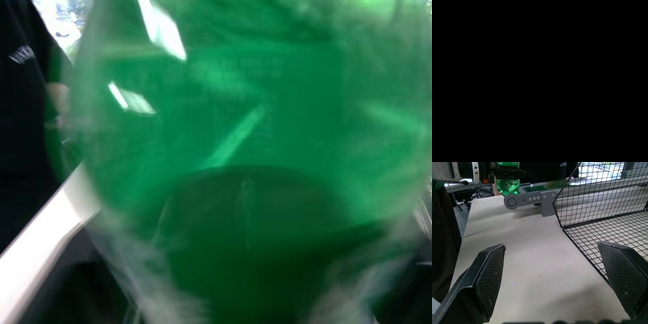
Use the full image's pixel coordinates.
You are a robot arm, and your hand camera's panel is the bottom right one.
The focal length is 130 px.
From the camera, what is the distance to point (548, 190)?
1.161 feet

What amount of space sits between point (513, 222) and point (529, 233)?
77 mm

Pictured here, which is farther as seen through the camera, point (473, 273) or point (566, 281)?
point (566, 281)

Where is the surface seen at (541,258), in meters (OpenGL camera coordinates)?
(0.005, -0.028, -0.246)

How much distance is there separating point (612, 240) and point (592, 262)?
8.8cm

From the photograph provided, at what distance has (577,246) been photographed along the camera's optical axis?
0.26 metres

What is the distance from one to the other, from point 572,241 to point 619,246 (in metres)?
0.20

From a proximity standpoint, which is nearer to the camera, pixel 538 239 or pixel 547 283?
pixel 547 283

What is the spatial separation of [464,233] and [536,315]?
0.963 ft

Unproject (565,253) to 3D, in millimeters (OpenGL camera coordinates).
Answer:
(52, -21, -251)

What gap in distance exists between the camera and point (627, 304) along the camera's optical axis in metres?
0.07

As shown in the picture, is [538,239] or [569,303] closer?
[569,303]

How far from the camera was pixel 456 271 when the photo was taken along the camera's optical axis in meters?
0.24

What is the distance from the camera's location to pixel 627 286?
0.07 metres

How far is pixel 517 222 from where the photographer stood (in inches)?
14.69

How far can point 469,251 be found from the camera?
11.10 inches

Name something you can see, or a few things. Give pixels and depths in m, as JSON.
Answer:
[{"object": "soda bottle", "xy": [508, 186], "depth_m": 0.329}]

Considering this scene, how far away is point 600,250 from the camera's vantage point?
0.10 metres
